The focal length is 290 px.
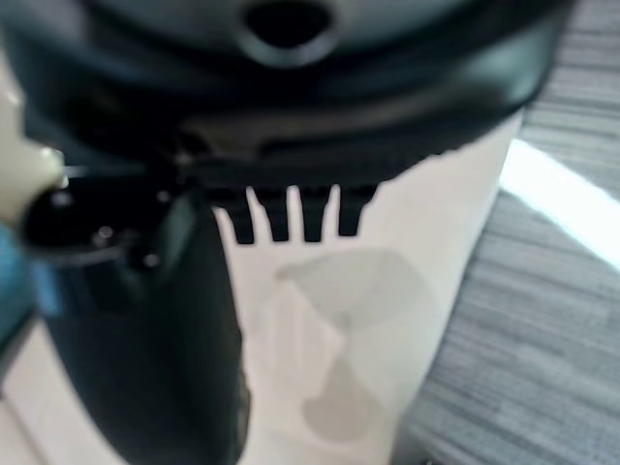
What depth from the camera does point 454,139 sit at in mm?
60

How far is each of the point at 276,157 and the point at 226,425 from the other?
9.4cm

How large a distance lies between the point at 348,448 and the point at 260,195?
0.710ft

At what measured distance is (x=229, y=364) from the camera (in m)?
0.097

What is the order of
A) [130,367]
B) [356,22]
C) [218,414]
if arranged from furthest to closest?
[218,414] → [130,367] → [356,22]

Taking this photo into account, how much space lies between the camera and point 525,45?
0.051 meters

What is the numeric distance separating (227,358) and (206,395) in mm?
12

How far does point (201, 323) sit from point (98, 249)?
33 mm

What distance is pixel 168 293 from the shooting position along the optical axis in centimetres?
6.8

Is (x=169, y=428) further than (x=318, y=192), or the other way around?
(x=318, y=192)

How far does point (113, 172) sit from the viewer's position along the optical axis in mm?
67

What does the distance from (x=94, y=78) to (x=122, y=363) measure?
2.37 inches

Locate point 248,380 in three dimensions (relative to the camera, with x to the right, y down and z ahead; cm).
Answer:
(-5.0, 11.2, 23.7)

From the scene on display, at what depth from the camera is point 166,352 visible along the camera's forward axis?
0.072 metres

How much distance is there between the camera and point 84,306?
60mm

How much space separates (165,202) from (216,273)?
0.027 metres

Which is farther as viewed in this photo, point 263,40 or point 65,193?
point 65,193

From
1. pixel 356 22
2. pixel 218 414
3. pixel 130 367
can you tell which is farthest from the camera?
pixel 218 414

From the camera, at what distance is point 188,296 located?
74mm

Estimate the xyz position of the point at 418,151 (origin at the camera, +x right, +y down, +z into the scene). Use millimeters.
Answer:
(24, -20, 63)

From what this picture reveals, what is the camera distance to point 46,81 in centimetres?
4.8

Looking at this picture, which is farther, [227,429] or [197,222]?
[227,429]

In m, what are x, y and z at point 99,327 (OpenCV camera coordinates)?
(-0.046, 0.018, 0.063)
